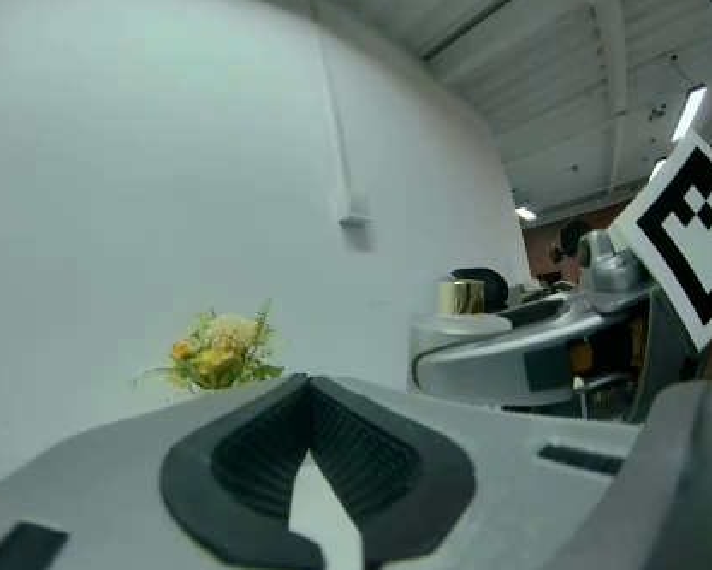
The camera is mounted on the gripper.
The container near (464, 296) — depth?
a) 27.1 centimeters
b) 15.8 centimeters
b

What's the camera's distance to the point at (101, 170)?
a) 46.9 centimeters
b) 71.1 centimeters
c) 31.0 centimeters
c

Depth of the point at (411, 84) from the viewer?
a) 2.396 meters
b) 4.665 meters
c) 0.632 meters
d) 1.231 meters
d

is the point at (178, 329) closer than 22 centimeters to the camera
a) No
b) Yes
a

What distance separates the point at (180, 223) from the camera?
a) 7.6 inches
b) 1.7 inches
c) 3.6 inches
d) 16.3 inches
d

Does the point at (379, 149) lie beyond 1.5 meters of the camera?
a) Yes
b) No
b

